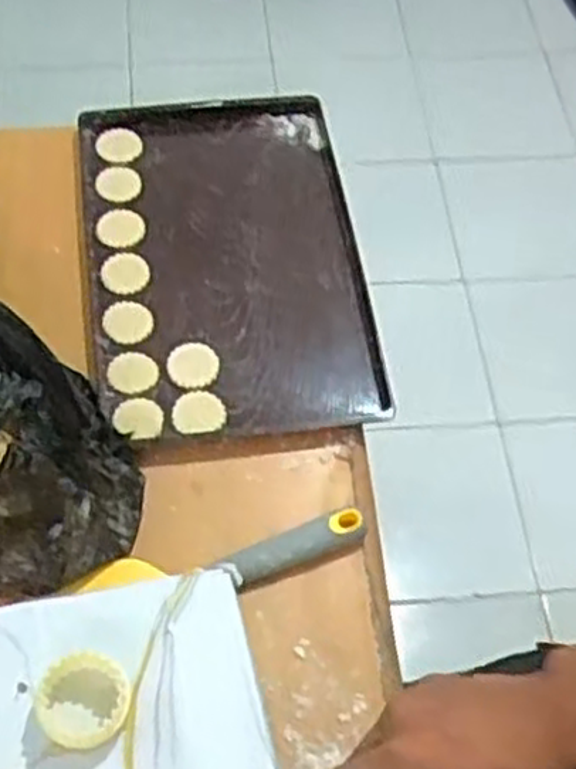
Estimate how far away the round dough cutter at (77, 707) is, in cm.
54.8
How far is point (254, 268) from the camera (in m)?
0.874
